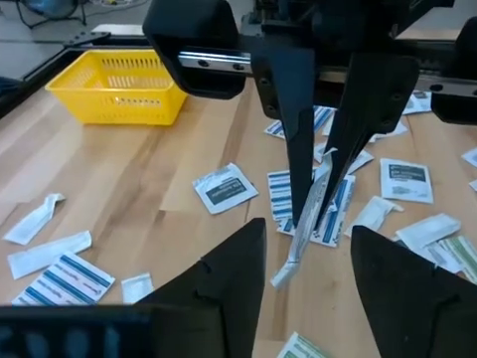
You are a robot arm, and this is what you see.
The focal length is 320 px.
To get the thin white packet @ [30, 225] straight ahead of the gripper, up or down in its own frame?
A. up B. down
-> B.
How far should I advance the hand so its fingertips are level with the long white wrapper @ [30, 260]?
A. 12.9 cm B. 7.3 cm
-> A.
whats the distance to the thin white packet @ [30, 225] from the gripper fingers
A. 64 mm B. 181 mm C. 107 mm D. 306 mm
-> D.
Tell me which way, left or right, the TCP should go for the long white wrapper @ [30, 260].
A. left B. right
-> A.
